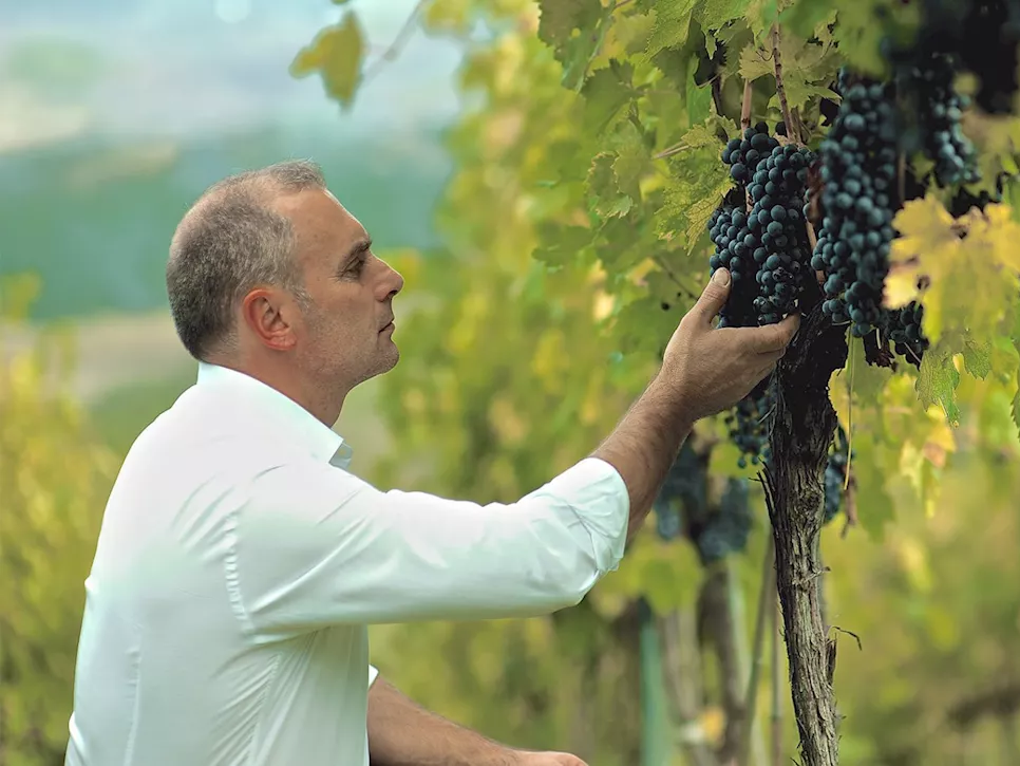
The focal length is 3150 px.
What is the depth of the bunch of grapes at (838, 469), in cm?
329.6
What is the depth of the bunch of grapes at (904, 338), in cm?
276.4
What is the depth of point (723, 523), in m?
4.101
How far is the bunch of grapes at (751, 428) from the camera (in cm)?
316.0
